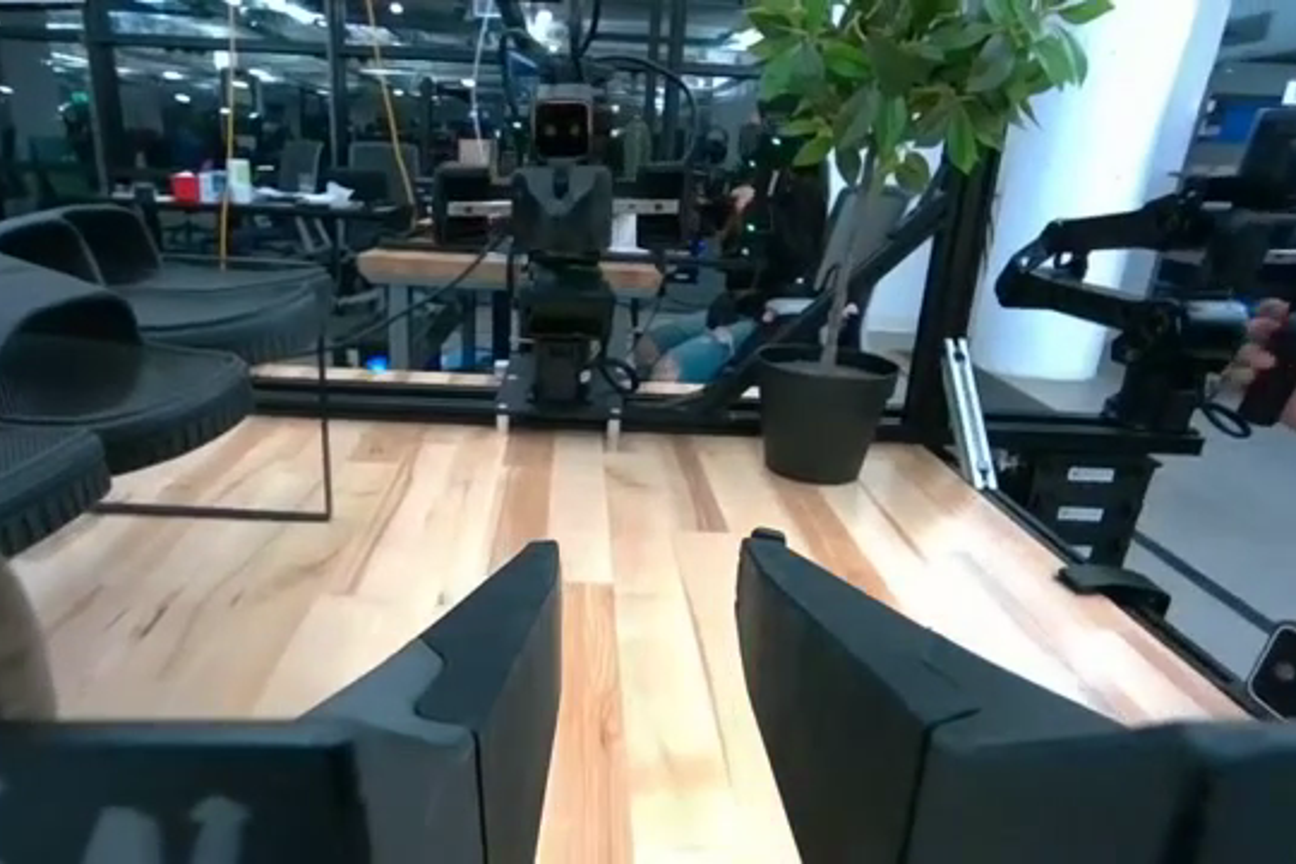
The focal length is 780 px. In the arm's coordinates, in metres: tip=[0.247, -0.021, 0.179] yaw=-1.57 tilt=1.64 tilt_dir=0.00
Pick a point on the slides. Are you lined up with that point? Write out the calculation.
Slides: pixel (39, 361)
Spot straight below the gripper: below the image
Error right in the image ≈ -0.186 m
Error up in the image ≈ 0.146 m
Image right, in the arm's axes = (cos(yaw), sin(yaw)) = (cos(-1.57), sin(-1.57)) = (0.001, -1.000)
Image up, in the arm's axes = (-sin(yaw), cos(yaw)) = (1.000, 0.001)
Move = error right × image right + error up × image up = -0.186 × (0.001, -1.000) + 0.146 × (1.000, 0.001) = (0.146, 0.186) m
Target = tip + move = (0.247, -0.021) + (0.146, 0.186) = (0.393, 0.165) m
Length of the move = √(0.146² + 0.186²) = 0.236 m
Lined up (within 0.02 m)? 0.236 ≥ 0.02, so no
